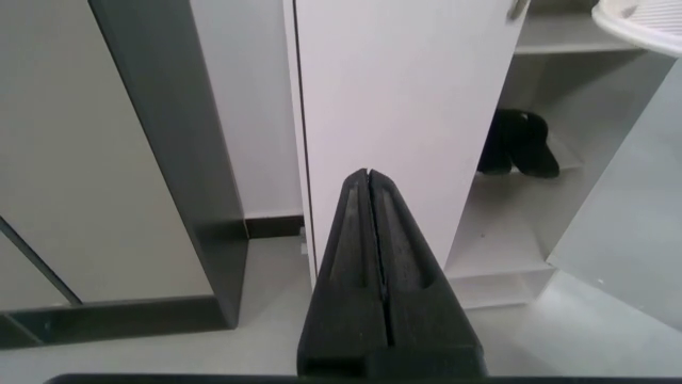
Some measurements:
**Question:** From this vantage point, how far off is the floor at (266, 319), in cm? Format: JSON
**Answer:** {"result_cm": 80.3}

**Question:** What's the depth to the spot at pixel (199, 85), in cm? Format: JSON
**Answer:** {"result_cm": 63.5}

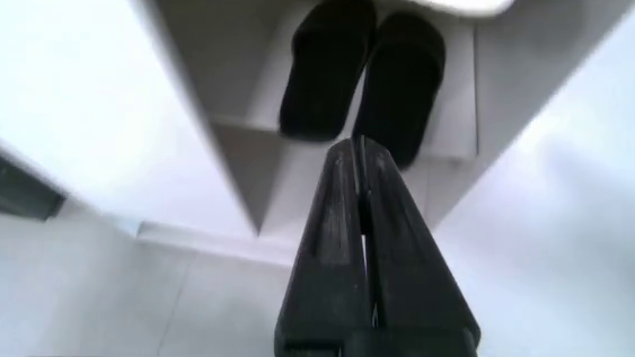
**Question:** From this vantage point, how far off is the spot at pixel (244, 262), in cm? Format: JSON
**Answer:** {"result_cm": 77.4}

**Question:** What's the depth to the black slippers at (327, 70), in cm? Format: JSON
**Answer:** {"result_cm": 40.5}

